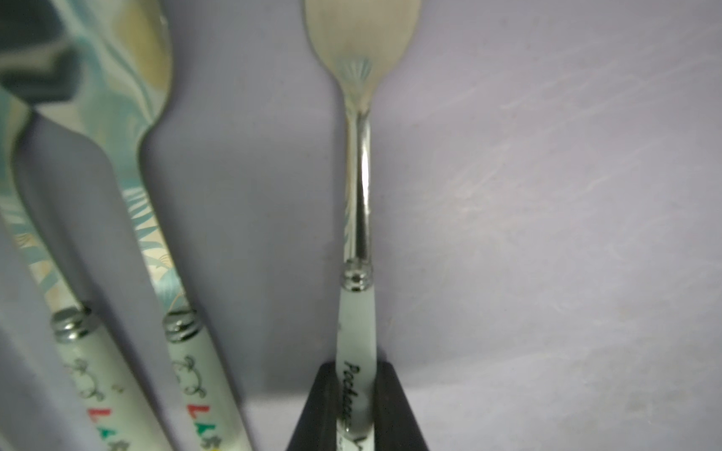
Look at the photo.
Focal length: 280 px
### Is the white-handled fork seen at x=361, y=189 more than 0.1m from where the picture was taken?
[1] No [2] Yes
1

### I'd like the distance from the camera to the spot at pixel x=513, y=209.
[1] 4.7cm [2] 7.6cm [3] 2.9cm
2

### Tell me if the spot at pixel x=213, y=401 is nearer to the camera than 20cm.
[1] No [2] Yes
2

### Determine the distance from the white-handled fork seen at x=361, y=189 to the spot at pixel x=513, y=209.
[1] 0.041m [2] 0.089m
1

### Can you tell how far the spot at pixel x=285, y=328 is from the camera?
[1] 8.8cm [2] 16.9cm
1

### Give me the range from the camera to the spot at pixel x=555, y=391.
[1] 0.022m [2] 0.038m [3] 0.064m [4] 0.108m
4

